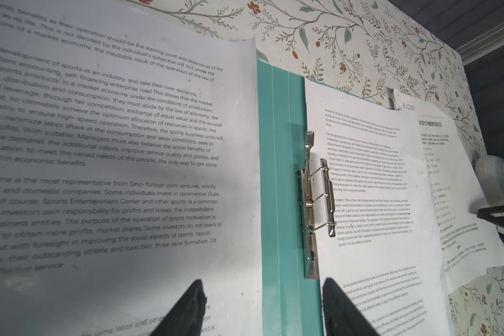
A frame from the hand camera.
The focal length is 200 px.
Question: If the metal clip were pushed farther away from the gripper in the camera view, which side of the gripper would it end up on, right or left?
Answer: Right.

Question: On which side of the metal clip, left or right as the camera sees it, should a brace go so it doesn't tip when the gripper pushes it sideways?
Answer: Right.

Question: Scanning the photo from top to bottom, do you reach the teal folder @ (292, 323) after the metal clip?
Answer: Yes.

